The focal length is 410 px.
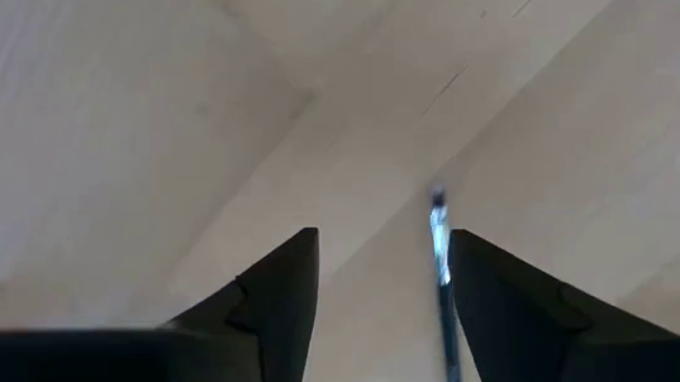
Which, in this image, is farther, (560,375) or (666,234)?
(666,234)

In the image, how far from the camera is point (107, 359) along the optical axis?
3.5 cm

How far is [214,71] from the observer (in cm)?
12.6

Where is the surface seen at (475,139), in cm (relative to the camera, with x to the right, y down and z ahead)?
(4.4, -1.7, 13.3)

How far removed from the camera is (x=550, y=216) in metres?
0.145

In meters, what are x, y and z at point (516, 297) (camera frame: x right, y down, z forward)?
(0.031, 0.019, 0.072)

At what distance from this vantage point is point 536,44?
0.393 ft

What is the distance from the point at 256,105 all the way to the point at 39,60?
0.221ft

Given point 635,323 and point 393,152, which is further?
point 393,152

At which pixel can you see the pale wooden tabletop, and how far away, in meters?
[137, 103], 0.132 meters

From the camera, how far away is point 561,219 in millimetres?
145

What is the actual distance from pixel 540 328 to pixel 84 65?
0.141 m

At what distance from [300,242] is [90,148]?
0.296 ft

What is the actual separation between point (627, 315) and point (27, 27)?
0.542 feet

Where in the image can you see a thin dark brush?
[440, 273]

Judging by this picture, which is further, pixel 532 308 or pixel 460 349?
pixel 460 349

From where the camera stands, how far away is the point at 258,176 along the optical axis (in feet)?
0.465

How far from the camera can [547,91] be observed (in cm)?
12.6

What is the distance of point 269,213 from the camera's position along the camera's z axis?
0.485 feet
